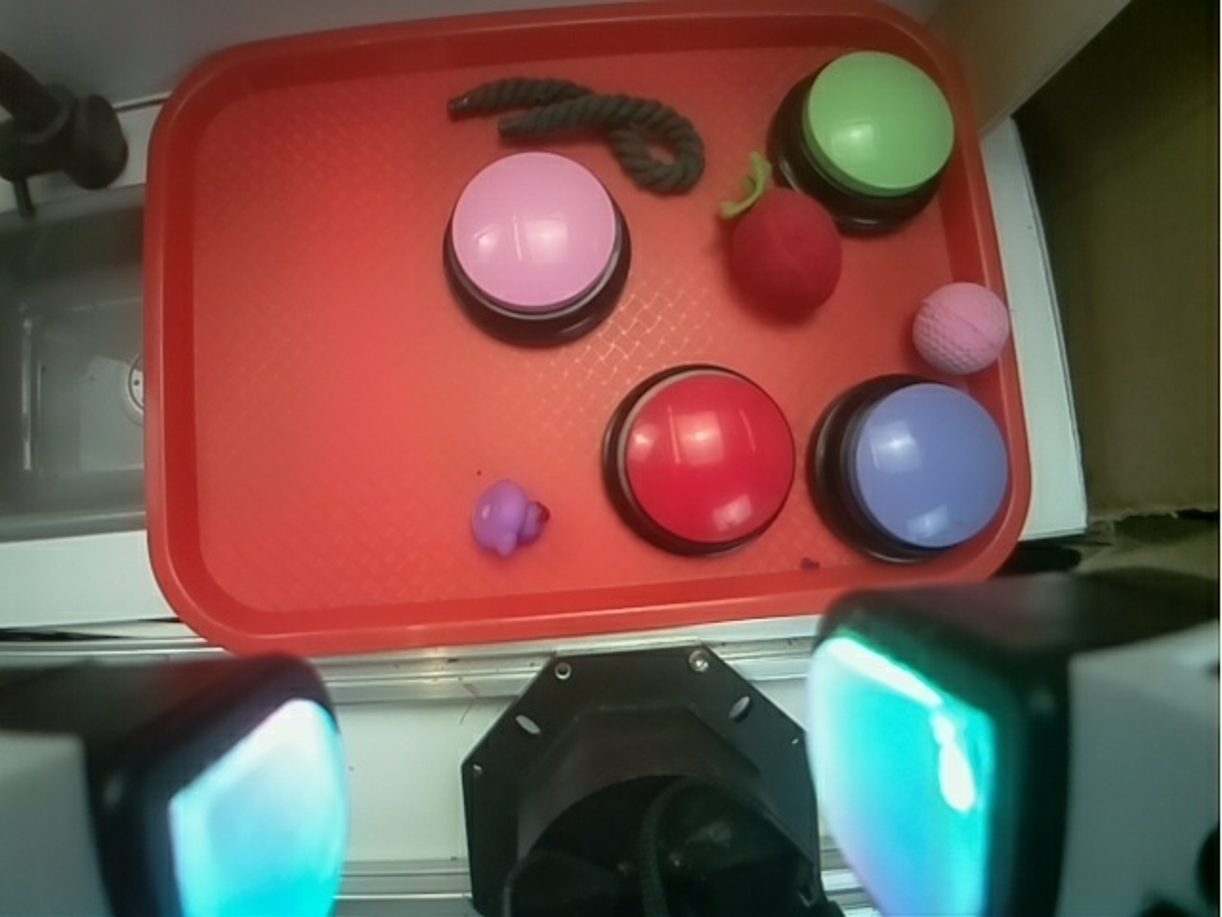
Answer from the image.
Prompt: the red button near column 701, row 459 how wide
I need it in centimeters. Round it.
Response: 8 centimeters

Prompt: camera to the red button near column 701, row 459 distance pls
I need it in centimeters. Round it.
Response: 26 centimeters

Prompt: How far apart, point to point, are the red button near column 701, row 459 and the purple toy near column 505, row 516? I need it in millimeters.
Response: 86 millimeters

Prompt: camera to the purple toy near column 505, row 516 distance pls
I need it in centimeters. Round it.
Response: 27 centimeters

